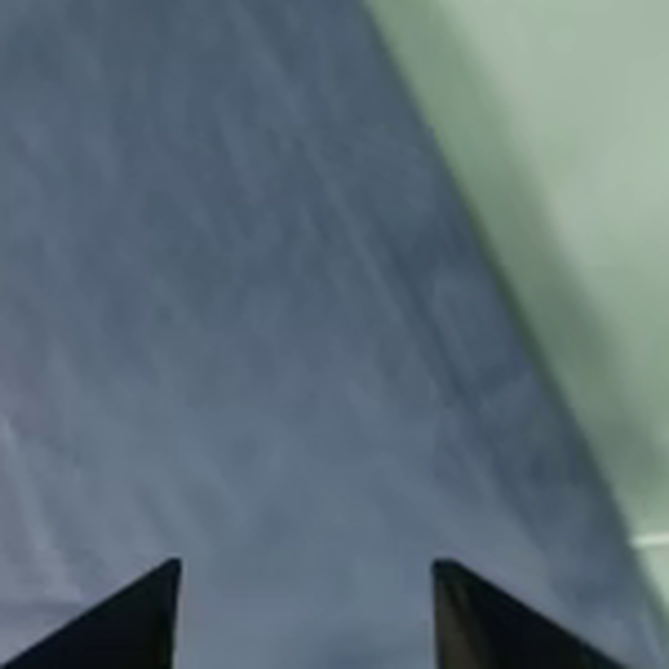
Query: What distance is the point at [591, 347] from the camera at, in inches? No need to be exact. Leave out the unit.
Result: 7
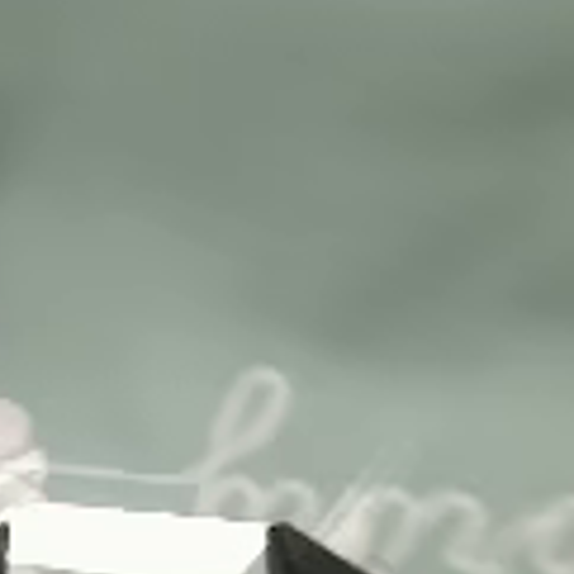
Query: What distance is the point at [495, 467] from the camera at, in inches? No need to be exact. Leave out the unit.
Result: 7
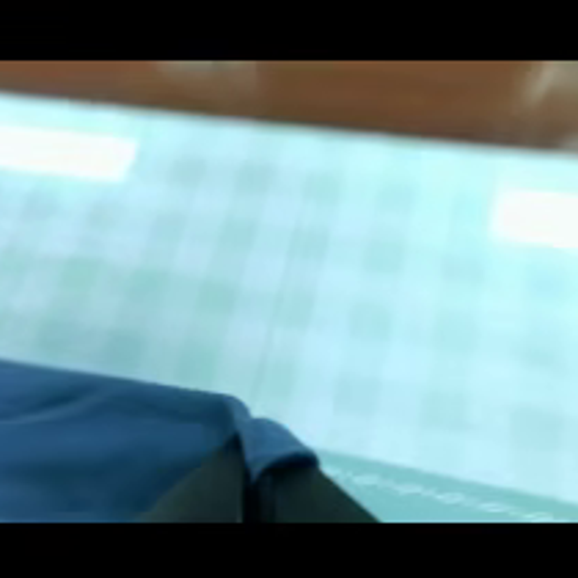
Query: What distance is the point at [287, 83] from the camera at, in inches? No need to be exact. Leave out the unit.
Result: 29
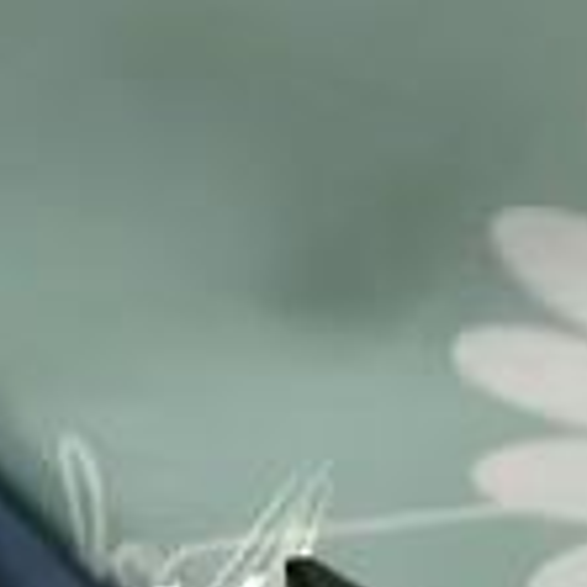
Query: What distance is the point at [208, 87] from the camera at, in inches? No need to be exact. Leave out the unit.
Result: 8
